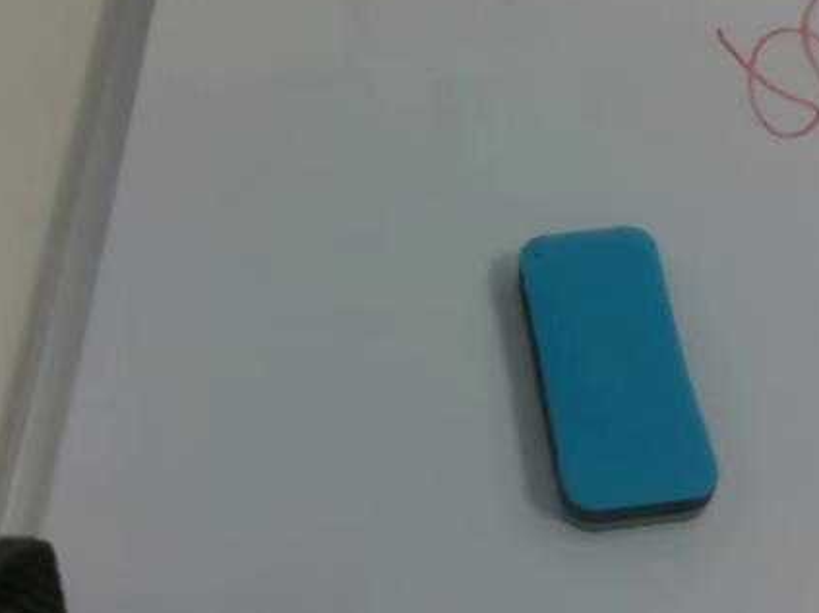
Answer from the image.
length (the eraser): 10.5 cm
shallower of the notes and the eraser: the eraser
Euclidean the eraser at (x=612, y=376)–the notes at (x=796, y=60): 16.6 cm
